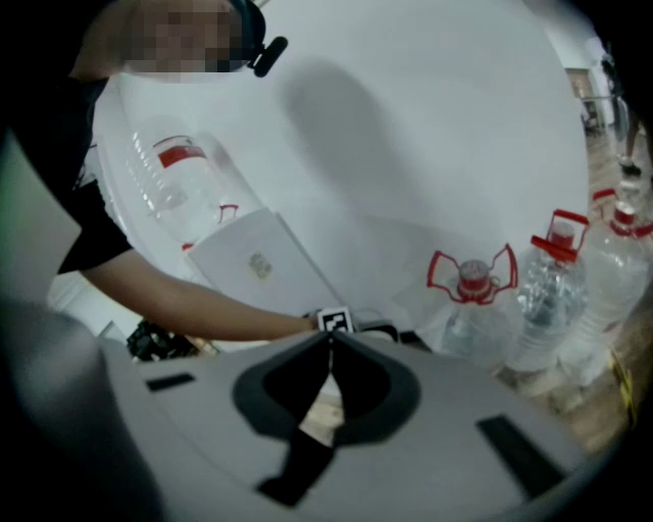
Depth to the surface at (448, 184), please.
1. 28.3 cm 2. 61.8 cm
1. 28.3 cm
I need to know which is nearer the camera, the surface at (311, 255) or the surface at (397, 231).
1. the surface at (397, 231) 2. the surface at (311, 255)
1. the surface at (397, 231)
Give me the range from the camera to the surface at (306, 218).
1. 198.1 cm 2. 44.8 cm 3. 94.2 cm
2. 44.8 cm
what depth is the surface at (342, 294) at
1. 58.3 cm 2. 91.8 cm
1. 58.3 cm
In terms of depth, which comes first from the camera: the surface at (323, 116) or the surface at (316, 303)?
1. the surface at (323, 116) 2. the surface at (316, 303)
1. the surface at (323, 116)
